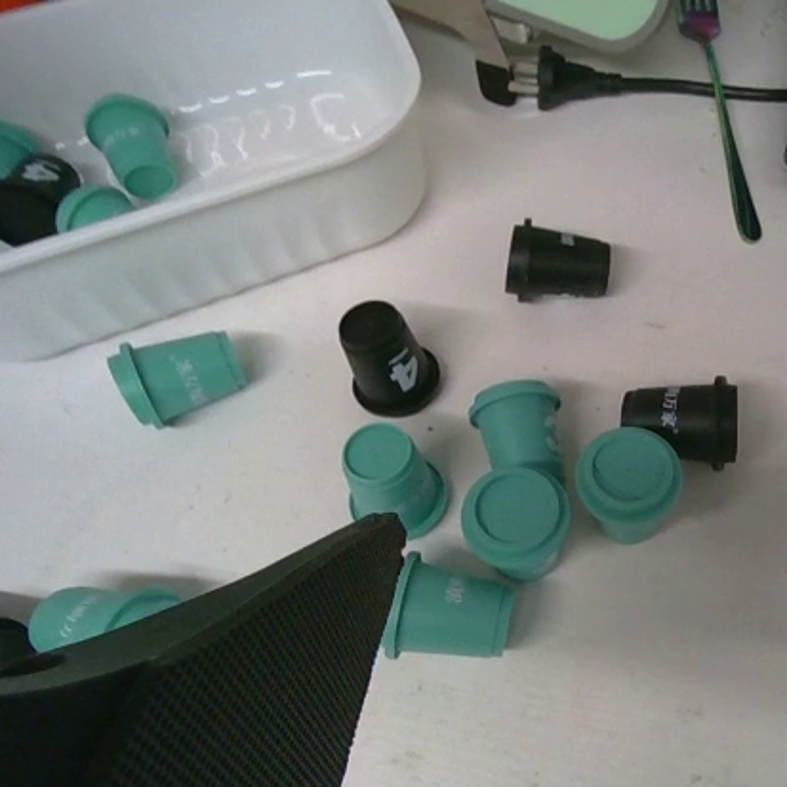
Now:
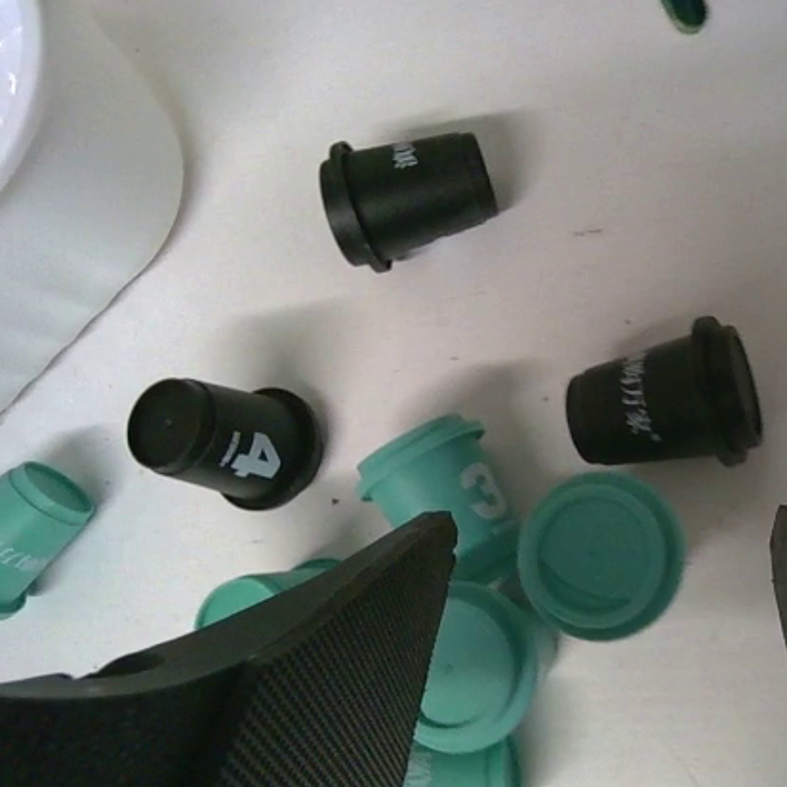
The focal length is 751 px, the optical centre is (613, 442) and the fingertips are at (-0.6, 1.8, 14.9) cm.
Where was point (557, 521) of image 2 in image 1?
[610, 446]
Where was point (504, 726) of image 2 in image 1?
[536, 556]
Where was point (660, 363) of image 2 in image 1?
[689, 394]
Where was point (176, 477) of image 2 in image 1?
[354, 358]
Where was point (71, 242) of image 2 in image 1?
[349, 211]
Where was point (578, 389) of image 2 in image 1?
[633, 395]
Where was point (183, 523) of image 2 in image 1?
[309, 412]
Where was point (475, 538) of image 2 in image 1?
[543, 456]
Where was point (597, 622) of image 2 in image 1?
[619, 505]
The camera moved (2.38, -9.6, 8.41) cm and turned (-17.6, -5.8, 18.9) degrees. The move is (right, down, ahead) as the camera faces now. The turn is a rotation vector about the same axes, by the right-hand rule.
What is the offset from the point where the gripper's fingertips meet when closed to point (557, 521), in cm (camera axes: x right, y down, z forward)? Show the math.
In image 1: (610, 446)
Lens distortion: small
With the camera's turn undone = (610, 446) rotated by (17.6, 5.8, -18.9) degrees = (649, 200)
Parallax in y = 200 − 521 = -321 px
Pixels from centre = 200 − 442 = -242 px
Depth = (focal length × move down − pixels from centre × move ahead) ÷ parallax = (751 × (-9.6) − (-242) × 8.41) ÷ (-321) = (-7209.6 − (-2035.22)) ÷ (-321) = -5174.38 ÷ (-321) = 16.1 cm
Right of the camera = (x − centre x) × depth ÷ focal length = (557 − 613) × 16.1 ÷ 751 = -1.2 cm
Down from the camera = (y − centre y) × depth ÷ focal length = (521 − 442) × 16.1 ÷ 751 = 1.7 cm
From the fingertips = (right, down, depth) − fingertips = (-1.2, 1.7, 16.1) − (-0.6, 1.8, 14.9) = (-0.6, -0.1, 1.2) cm
If I closed now, would that point be between the fingertips? maybe
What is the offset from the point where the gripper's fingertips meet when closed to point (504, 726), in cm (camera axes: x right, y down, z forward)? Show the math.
In image 1: (536, 556)
Lens distortion: small
With the camera's turn undone = (536, 556) rotated by (17.6, 5.8, -18.9) degrees = (614, 334)
Parallax in y = 334 − 726 = -392 px
Pixels from centre = 334 − 442 = -108 px
Depth = (focal length × move down − pixels from centre × move ahead) ÷ parallax = (751 × (-9.6) − (-108) × 8.41) ÷ (-392) = (-7209.6 − (-908.28)) ÷ (-392) = -6301.32 ÷ (-392) = 16.1 cm
Right of the camera = (x − centre x) × depth ÷ focal length = (504 − 613) × 16.1 ÷ 751 = -2.3 cm
Down from the camera = (y − centre y) × depth ÷ focal length = (726 − 442) × 16.1 ÷ 751 = 6.1 cm
From the fingertips = (right, down, depth) − fingertips = (-2.3, 6.1, 16.1) − (-0.6, 1.8, 14.9) = (-1.7, 4.3, 1.2) cm
If I closed now, would that point be between the fingertips? no
